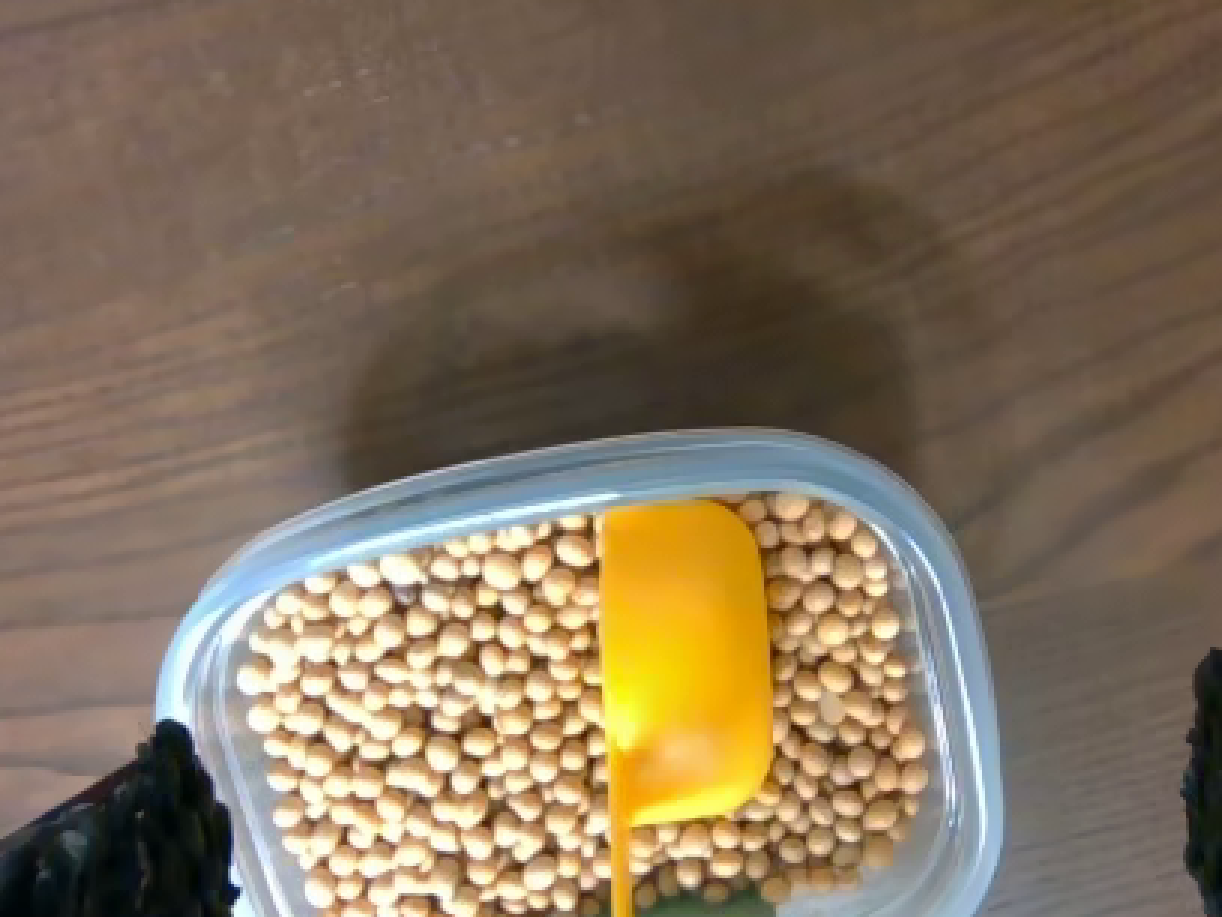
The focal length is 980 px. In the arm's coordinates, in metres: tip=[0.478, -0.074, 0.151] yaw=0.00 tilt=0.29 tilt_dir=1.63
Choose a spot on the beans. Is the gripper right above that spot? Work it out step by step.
Beans: pixel (423, 732)
Spot straight below the gripper: (679, 552)
Gap right in the picture: about -0.054 m
Gap up in the picture: about -0.042 m
Picture right, in the arm's axes = (cos(yaw), sin(yaw)) = (cos(0.00), sin(0.00)) = (1.000, 0.000)
Picture up, in the arm's axes = (-sin(yaw), cos(yaw)) = (0.000, 1.000)
Move = gap right * picture right + gap up * picture up = -0.054 * (1.000, 0.000) + (-0.042) * (0.000, 1.000) = (-0.054, -0.042) m
Target = tip + move = (0.478, -0.074) + (-0.054, -0.042) = (0.424, -0.116) m
Length of the move = sqrt((-0.054)^2 + (-0.042)^2) = 0.068 m
Lined up (within 0.02 m)? 0.068 >= 0.02, so no
